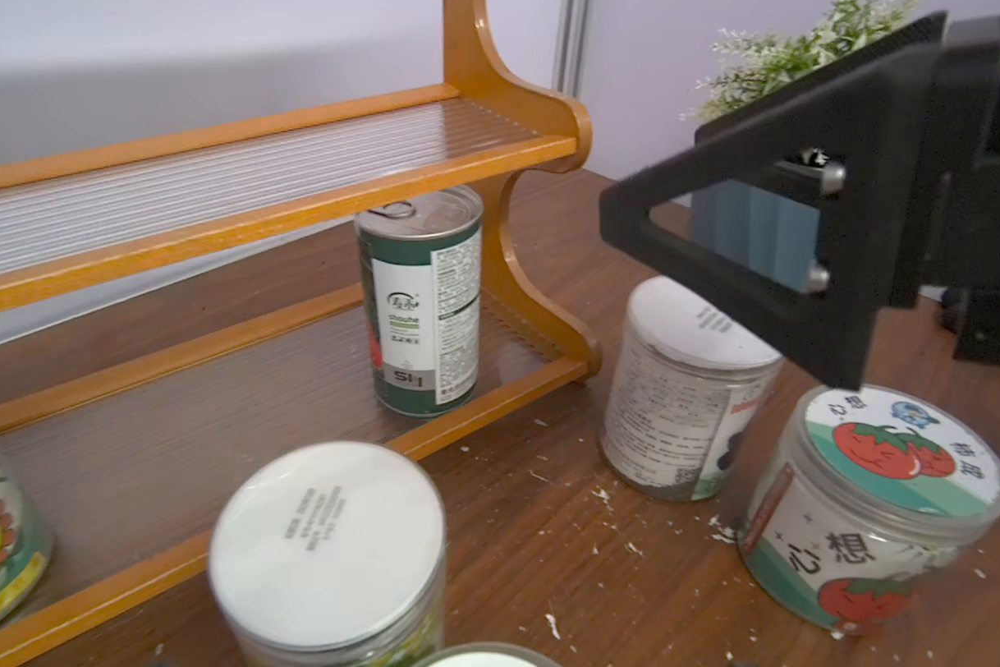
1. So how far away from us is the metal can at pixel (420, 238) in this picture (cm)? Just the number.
28.8
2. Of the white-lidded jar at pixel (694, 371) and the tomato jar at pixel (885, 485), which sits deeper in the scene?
white-lidded jar
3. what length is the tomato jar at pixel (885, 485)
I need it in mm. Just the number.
112
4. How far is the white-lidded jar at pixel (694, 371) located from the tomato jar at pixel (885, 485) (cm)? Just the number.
8.7
